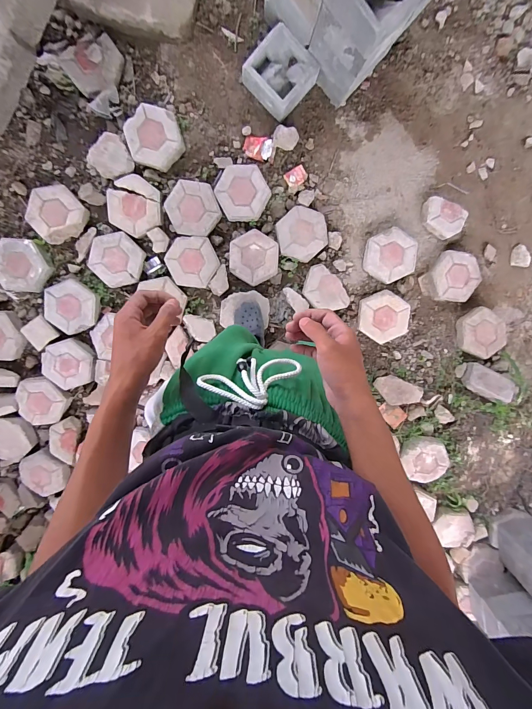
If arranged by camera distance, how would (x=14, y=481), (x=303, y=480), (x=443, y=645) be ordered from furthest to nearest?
(x=14, y=481) → (x=303, y=480) → (x=443, y=645)

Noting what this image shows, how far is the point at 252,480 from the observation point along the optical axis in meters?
0.295

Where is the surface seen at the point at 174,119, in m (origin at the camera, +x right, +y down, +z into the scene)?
(-0.332, -0.855, 1.192)

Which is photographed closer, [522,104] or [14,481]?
[522,104]

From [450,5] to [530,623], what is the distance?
2.364m

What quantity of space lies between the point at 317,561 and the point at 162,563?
110 mm

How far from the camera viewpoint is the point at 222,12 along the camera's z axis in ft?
3.779

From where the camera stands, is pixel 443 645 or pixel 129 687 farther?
pixel 443 645

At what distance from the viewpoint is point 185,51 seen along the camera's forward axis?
3.795 feet

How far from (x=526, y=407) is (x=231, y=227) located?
1476mm

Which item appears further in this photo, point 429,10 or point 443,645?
point 429,10

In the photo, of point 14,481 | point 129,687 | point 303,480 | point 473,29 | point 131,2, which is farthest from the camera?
point 14,481

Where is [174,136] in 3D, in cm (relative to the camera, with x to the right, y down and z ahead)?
(-33.8, -80.4, 121.2)

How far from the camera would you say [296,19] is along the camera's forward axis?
1.049 m

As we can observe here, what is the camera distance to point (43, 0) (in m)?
1.019

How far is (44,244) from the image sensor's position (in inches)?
49.73

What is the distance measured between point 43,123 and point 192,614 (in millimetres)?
1601

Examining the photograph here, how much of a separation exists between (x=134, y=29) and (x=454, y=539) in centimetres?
241.5

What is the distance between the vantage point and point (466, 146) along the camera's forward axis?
1292mm

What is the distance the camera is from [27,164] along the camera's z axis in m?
1.209

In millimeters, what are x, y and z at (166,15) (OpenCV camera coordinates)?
(-329, -1122, 1088)

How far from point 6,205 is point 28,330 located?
47.6 centimetres

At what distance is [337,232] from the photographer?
132.5cm
